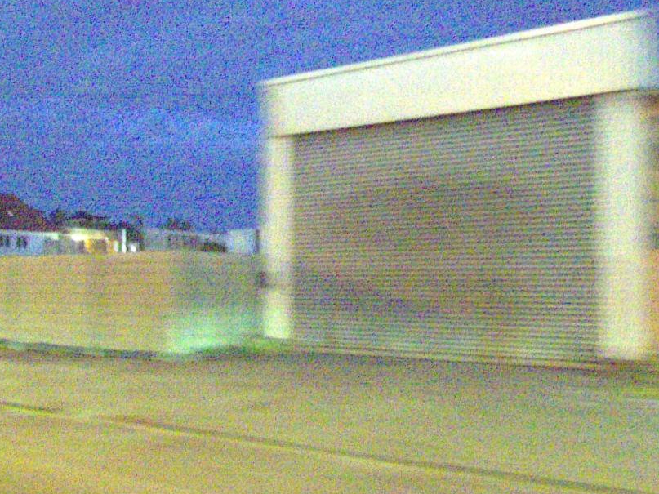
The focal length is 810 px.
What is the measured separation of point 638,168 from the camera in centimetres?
1404

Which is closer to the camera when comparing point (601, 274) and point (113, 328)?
point (601, 274)

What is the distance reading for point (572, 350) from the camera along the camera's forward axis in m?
14.5

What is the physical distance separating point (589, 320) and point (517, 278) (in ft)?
4.28

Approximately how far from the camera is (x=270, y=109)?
17441 millimetres

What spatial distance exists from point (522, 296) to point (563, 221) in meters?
1.39

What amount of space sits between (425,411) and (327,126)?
773 cm

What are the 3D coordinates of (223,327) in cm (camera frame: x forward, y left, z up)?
(1613, 212, -155)

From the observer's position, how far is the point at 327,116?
16.8 meters

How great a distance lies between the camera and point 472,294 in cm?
1525

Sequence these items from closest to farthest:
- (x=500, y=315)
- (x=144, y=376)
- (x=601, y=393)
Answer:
1. (x=601, y=393)
2. (x=144, y=376)
3. (x=500, y=315)

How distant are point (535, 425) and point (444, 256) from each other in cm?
616

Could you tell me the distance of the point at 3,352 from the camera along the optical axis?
62.2ft

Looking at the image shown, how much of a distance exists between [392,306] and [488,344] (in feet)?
6.23

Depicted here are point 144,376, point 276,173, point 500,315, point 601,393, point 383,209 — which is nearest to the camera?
point 601,393

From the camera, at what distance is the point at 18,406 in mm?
10976

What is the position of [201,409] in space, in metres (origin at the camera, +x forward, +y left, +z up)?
(10.68, 1.70, -2.10)

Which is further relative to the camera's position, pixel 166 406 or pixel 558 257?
pixel 558 257

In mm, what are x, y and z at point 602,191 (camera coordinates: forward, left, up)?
(14342, -4272, 860)

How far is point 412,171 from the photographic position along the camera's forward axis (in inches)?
626

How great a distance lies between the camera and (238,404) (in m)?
11.1

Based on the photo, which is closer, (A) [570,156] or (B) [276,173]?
(A) [570,156]

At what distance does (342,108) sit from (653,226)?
5912 millimetres
